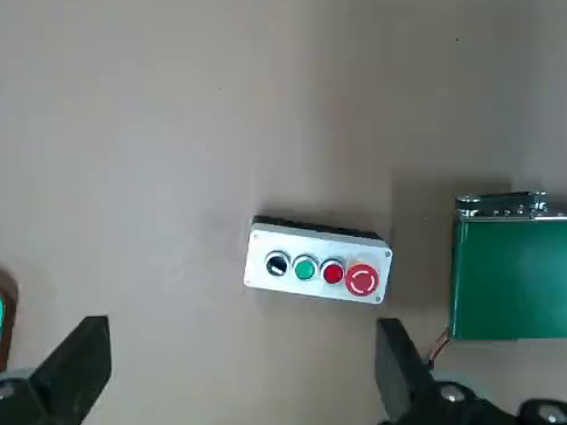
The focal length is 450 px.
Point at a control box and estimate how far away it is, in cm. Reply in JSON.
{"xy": [340, 264], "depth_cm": 52.9}
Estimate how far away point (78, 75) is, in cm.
56.4
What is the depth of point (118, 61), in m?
0.561
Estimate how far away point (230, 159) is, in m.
0.583
